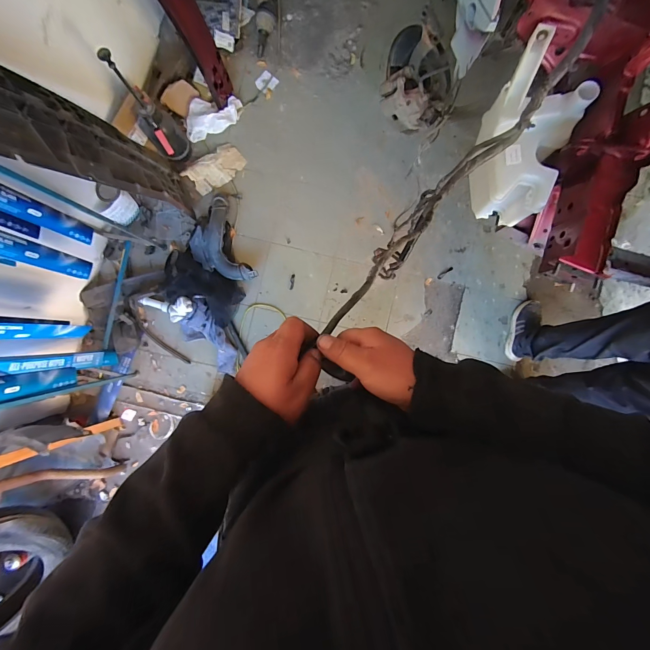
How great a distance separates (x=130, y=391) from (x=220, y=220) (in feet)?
2.770

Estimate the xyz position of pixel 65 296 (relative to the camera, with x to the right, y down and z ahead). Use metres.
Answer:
(-1.037, -0.113, 1.269)

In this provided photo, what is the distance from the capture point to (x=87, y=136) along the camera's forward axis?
96.5cm

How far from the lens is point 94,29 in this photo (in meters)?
1.118

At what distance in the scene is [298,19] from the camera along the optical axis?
1.449 m

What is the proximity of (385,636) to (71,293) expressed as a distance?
62.30 inches

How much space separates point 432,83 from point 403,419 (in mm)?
1197

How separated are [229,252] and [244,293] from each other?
198 mm

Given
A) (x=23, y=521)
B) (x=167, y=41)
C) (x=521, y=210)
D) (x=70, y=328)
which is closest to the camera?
(x=521, y=210)

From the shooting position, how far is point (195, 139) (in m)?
1.430

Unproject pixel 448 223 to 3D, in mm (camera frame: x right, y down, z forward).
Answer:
(556, -460, 1434)

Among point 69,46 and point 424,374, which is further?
point 69,46

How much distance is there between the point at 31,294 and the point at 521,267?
196.6cm

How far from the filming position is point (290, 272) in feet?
4.734

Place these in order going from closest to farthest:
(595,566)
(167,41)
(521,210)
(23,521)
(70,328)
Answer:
(595,566)
(521,210)
(70,328)
(23,521)
(167,41)

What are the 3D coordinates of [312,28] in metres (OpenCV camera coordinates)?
(-0.055, -1.357, 1.450)

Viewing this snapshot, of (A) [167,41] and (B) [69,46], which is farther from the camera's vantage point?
(A) [167,41]

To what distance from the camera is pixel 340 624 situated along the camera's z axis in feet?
0.535

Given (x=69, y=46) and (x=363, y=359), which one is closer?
(x=363, y=359)

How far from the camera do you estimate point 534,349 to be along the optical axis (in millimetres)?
1262

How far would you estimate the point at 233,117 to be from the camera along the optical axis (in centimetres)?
142.6

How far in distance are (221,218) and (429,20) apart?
0.952m

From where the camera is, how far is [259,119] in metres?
1.469
